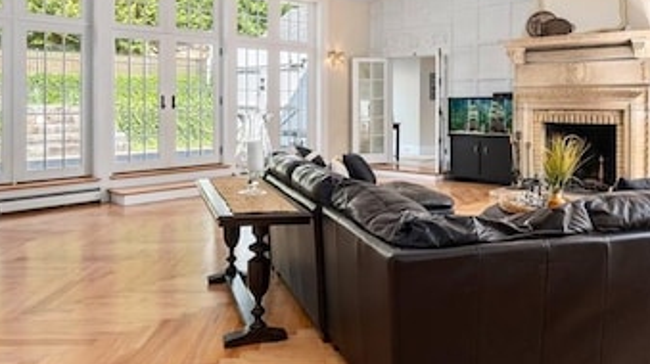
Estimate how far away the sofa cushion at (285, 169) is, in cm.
398.5
